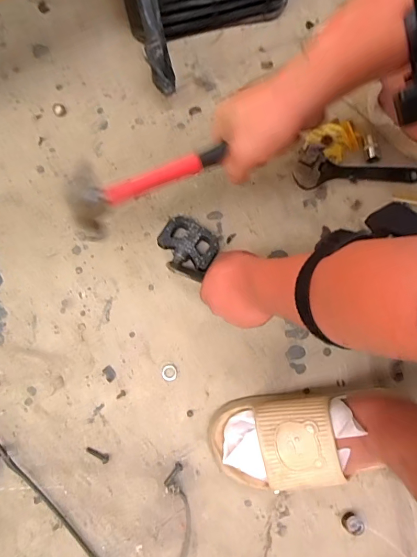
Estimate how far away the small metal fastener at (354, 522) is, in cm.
51.4
